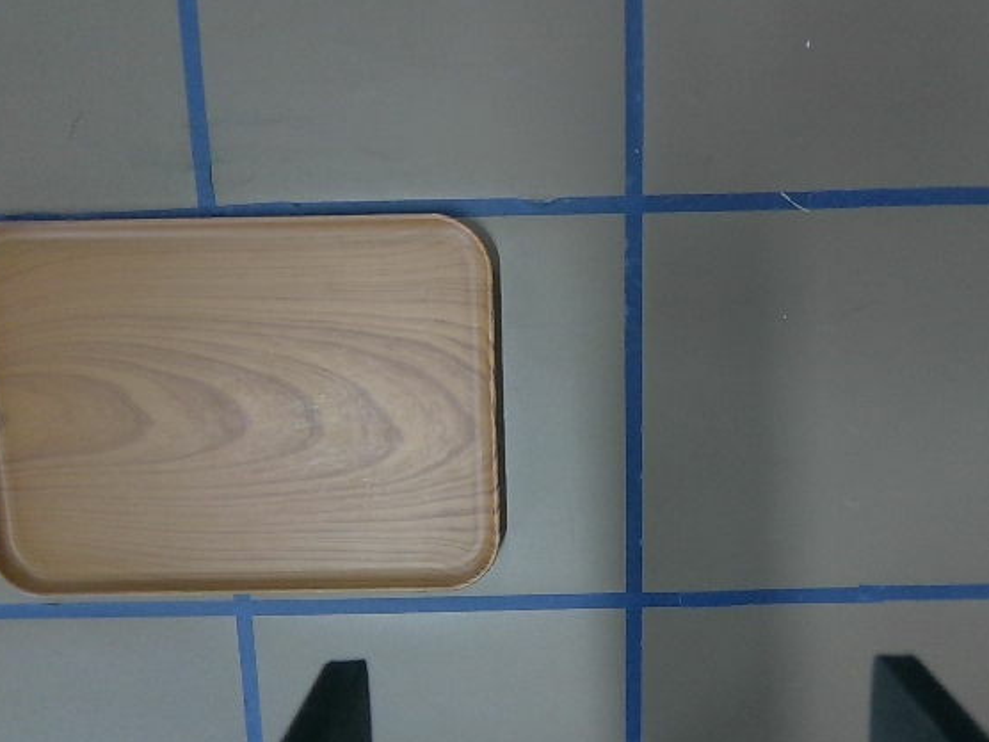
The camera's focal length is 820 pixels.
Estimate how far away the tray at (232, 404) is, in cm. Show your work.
True size ≈ 22.3 cm
Edges: (234, 219), (240, 587)
Size in the image = √((240 − 234)² + (587 − 219)²) = 368 px
Depth = focal length × true size ÷ size in the image = 820 × 22.3 ÷ 368 = 49.7 cm
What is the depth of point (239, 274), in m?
0.48
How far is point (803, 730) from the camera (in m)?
0.53
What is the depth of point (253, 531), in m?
0.50
